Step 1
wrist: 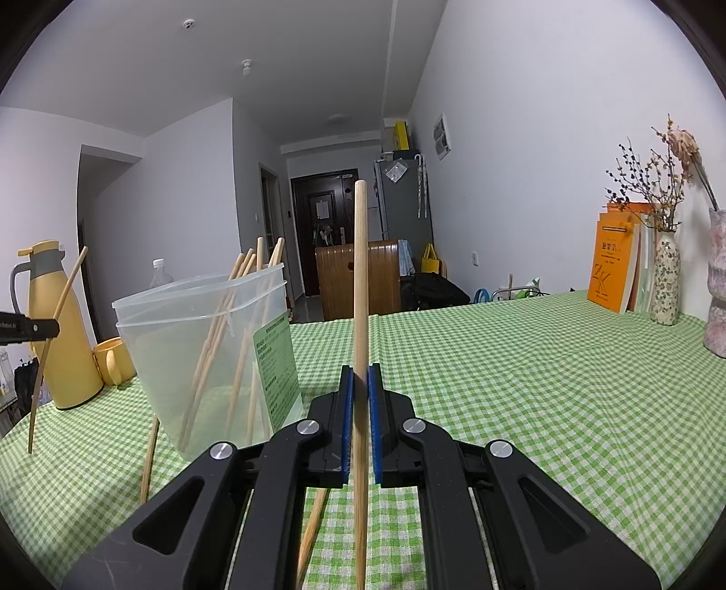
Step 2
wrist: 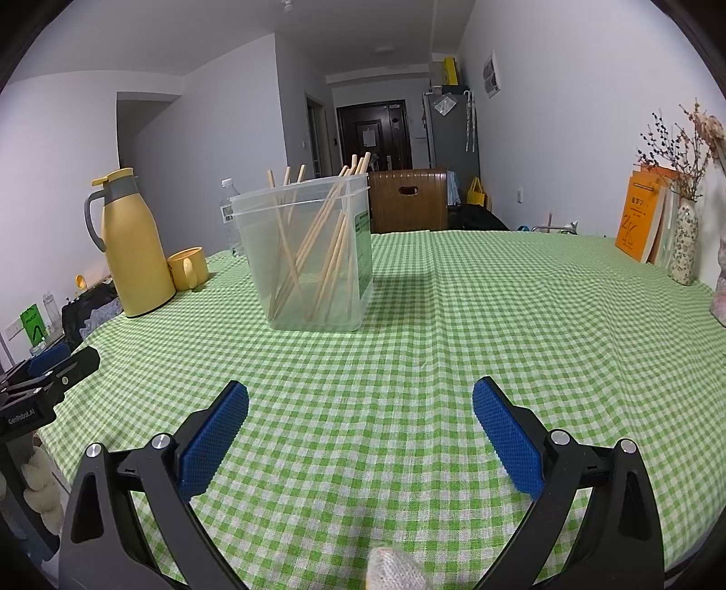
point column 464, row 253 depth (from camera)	0.55m
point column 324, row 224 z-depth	0.28m
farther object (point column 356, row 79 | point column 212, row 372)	Point column 356, row 79
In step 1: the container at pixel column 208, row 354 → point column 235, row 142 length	3.09m
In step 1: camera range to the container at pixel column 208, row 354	0.18m
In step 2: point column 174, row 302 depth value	0.51m
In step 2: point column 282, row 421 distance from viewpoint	0.22m
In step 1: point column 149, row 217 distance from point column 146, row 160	0.77m
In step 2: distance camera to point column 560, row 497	0.04m
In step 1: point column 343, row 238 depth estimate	4.79m
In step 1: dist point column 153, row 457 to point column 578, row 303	0.88m
